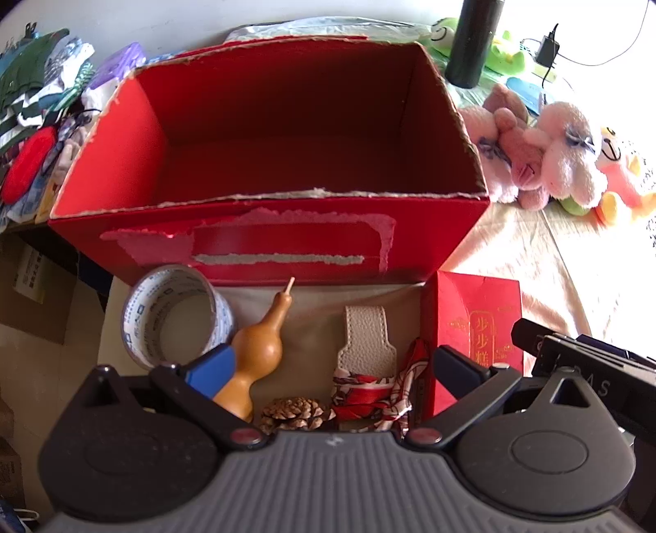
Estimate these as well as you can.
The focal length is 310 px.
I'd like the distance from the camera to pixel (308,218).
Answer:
About 16.1 centimetres.
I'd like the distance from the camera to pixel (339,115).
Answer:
About 30.7 centimetres.
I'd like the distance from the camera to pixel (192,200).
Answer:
About 29.4 centimetres.
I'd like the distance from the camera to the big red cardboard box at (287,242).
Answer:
About 18.6 centimetres.
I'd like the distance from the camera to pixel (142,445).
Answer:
About 4.8 centimetres.
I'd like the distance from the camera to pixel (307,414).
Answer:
About 18.6 centimetres.
